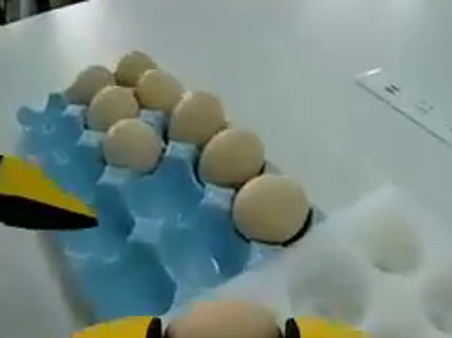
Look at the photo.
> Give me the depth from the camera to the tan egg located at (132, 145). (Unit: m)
0.246 m
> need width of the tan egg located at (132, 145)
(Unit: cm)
3.9 cm
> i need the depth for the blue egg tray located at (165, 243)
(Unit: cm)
20.8 cm
